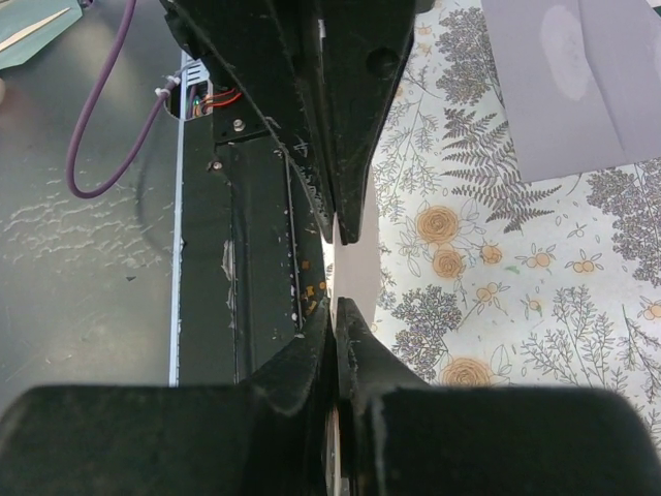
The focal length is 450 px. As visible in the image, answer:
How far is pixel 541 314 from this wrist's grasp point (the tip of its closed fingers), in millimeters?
287

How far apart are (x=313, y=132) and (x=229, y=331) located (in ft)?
1.10

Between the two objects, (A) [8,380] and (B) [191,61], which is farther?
(B) [191,61]

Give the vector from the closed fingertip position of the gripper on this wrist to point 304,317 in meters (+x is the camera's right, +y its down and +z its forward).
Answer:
(-0.027, 0.048, 0.285)

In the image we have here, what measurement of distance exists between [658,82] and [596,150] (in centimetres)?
8.8

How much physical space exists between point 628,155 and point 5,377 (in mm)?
658

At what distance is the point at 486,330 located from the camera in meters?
0.38

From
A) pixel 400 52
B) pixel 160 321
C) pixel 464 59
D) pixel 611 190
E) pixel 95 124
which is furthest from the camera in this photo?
pixel 95 124

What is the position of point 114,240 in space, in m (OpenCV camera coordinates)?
(-0.244, -0.009, 0.506)

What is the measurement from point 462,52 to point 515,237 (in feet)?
0.77

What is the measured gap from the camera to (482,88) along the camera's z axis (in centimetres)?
47.5

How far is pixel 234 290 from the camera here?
0.45 meters

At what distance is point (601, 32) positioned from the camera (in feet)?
1.40

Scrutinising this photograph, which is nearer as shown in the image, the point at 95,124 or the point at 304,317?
the point at 304,317

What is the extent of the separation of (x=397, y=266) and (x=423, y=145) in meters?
0.14

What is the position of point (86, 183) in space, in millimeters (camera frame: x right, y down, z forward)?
(-300, -79, 552)

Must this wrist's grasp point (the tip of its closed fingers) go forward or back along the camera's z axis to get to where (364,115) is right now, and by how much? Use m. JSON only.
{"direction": "back", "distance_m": 0.030}

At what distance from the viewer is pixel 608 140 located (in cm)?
41.2

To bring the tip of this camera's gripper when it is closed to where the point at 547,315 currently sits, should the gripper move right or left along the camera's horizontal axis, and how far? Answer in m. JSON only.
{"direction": "right", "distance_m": 0.181}

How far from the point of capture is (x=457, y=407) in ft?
0.11

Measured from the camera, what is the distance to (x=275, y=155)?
50.1 centimetres

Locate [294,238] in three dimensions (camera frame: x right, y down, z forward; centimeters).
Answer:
(-3.7, -1.0, 46.5)

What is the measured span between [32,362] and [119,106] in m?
0.33

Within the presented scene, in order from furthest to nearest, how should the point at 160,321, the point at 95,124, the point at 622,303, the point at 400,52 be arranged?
the point at 95,124
the point at 160,321
the point at 622,303
the point at 400,52

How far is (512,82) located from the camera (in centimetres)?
44.2

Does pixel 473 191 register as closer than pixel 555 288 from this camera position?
No

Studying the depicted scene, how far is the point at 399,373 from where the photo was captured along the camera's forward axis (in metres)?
0.09
